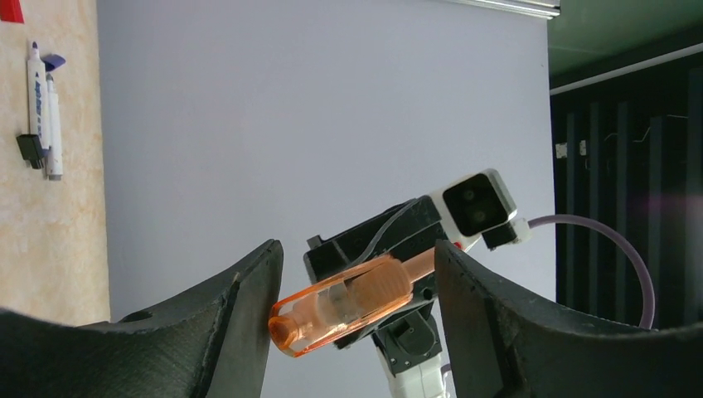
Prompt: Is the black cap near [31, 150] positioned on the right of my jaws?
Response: no

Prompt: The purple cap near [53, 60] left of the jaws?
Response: yes

